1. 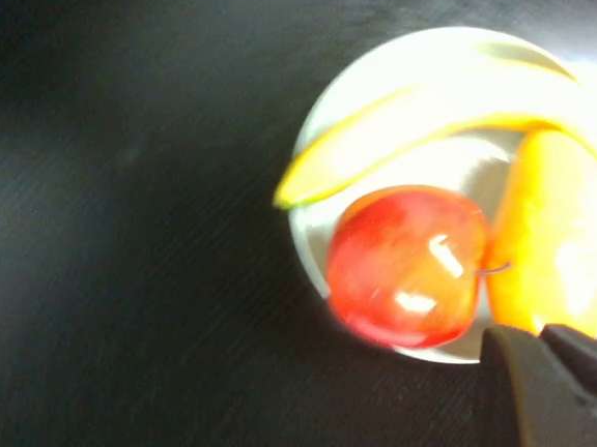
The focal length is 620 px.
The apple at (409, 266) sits 276 millimetres from the camera.
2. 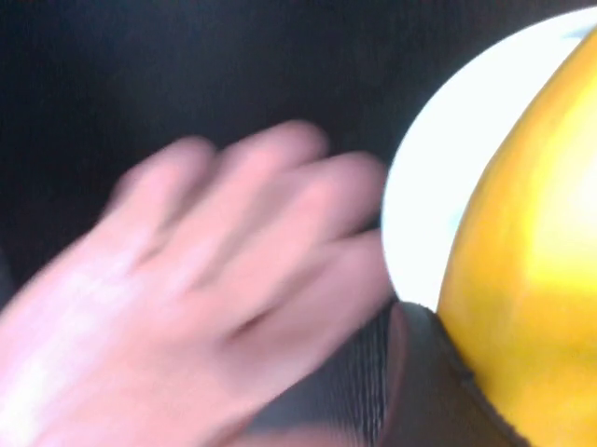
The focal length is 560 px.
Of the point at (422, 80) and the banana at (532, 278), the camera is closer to the banana at (532, 278).
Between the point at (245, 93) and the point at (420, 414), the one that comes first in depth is the point at (420, 414).
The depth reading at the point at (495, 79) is 259 millimetres.
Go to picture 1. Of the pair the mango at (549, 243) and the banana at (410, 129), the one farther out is the banana.
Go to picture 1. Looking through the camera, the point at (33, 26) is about 397 millimetres away.
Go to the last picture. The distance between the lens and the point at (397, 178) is 290 millimetres.
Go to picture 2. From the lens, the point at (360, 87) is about 288 millimetres away.
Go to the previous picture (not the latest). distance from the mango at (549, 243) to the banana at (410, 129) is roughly 98 millimetres
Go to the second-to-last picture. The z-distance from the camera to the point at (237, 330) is 367 millimetres.
